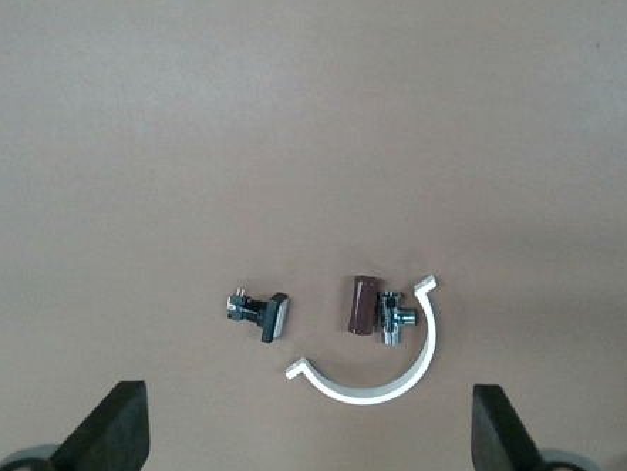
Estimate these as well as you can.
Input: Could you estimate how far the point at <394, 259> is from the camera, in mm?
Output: 618
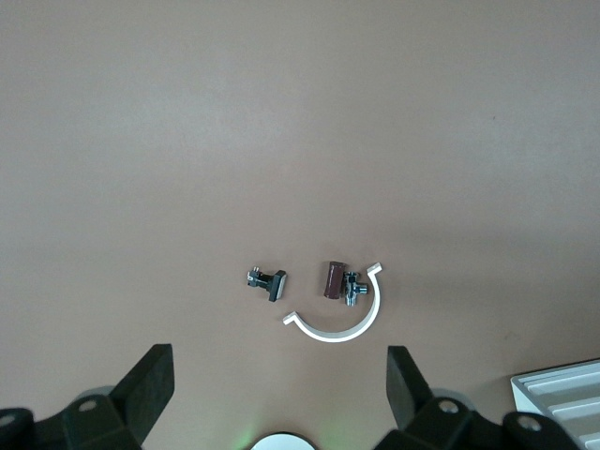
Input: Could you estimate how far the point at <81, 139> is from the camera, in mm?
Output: 631
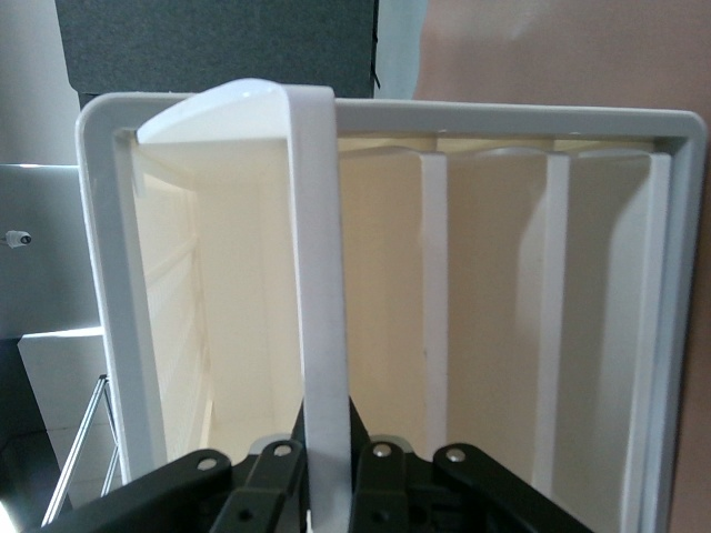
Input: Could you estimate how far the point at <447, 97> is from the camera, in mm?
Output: 507
